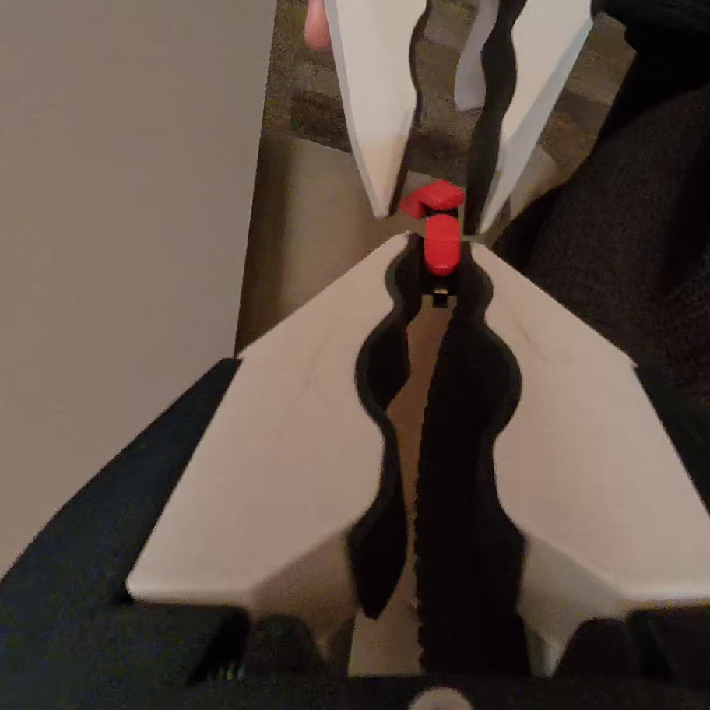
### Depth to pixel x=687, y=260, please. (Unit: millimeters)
199 mm

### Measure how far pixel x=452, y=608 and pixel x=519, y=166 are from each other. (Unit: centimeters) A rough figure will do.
13 cm

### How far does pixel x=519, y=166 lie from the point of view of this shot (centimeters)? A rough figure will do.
15 cm

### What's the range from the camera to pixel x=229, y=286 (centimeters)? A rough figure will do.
20 cm

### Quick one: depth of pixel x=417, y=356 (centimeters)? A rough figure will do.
25 cm

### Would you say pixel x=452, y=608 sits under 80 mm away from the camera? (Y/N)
N

